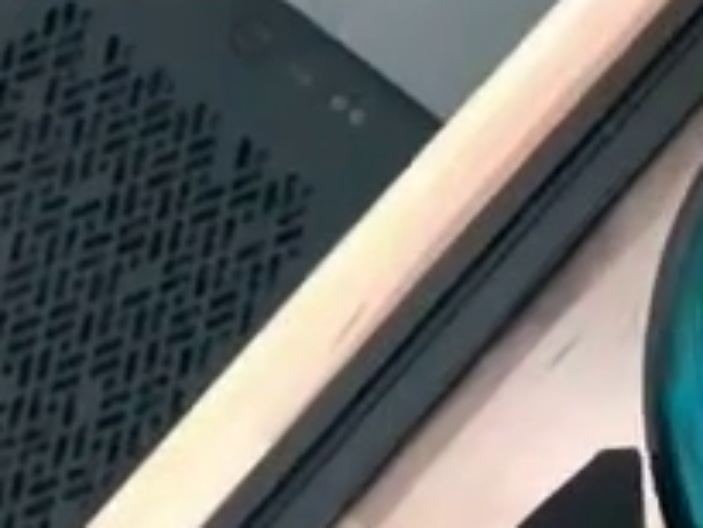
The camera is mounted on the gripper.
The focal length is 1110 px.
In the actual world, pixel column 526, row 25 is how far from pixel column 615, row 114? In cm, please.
97.2
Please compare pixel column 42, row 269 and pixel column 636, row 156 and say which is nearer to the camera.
pixel column 636, row 156
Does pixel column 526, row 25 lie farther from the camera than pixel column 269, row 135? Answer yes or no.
Yes
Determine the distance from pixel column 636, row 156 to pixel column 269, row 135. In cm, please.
36.0
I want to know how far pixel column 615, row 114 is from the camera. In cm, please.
25.6
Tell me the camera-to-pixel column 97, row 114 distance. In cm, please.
62.9
